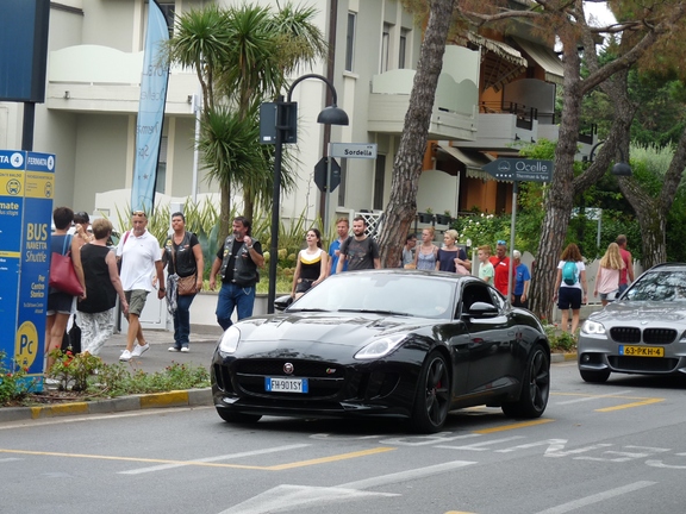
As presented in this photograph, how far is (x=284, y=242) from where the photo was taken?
3056cm

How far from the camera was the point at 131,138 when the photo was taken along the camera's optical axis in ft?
122

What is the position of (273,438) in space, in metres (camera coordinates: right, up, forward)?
(-0.56, -1.45, 11.35)

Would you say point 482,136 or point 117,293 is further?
point 482,136

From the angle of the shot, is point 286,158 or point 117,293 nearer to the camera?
point 117,293

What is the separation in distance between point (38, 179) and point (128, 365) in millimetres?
4466

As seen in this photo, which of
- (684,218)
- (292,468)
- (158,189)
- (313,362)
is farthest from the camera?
(684,218)

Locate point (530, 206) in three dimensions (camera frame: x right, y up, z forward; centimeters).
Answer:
(506, 137, 3845)

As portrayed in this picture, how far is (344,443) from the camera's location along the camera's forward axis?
11149mm

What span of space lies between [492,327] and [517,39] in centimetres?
3354

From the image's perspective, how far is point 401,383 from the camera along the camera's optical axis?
11447 mm

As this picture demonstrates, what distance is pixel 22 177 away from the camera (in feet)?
40.9

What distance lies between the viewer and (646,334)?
57.8 ft

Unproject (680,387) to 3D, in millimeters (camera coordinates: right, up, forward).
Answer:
(4334, -1674, 18296)

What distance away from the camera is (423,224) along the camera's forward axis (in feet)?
127

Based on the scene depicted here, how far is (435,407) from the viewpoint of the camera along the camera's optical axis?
1197cm

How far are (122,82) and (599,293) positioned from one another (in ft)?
47.8

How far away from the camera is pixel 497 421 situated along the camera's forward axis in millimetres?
13497

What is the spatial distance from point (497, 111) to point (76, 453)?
37635mm

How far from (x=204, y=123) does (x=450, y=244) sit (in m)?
5.95

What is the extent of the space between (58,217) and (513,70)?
32011 mm

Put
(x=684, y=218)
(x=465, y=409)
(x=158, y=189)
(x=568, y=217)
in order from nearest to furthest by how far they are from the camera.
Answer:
(x=465, y=409) < (x=568, y=217) < (x=158, y=189) < (x=684, y=218)

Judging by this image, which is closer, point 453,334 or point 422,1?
point 453,334
